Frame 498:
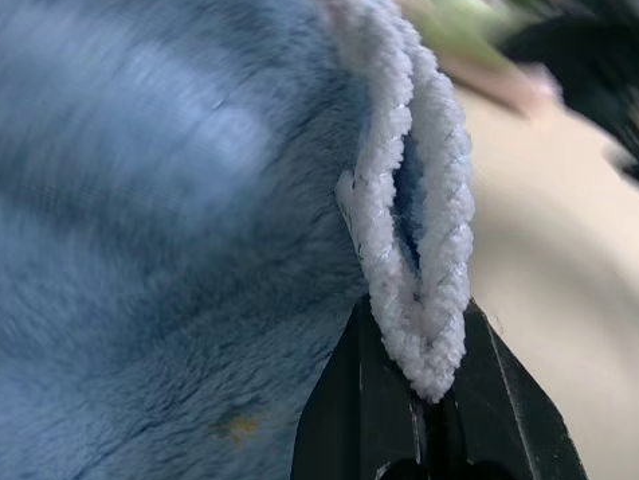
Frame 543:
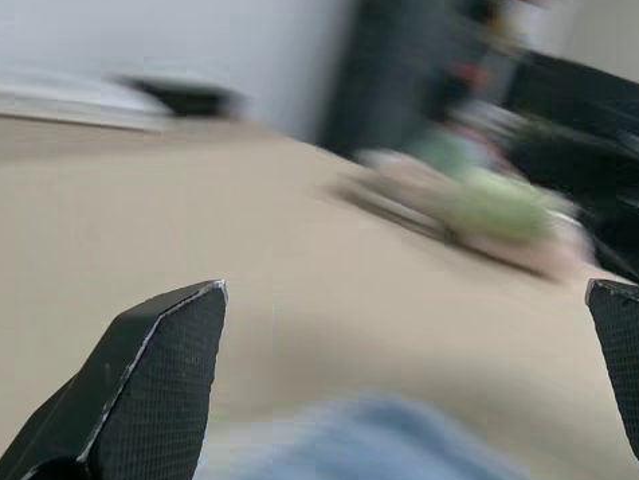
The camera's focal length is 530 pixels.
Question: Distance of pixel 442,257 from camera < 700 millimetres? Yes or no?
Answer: yes

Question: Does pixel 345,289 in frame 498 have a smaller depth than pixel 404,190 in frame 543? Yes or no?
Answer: yes

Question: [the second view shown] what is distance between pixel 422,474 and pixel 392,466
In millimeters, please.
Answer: 13

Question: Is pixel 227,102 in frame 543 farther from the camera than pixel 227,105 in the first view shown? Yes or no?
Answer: yes

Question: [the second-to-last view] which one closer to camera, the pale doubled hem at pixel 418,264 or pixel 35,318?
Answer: pale doubled hem at pixel 418,264

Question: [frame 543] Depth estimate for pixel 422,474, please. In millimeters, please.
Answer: 208

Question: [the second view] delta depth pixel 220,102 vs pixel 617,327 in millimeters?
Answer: 691

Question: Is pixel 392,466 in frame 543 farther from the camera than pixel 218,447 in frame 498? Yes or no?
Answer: yes

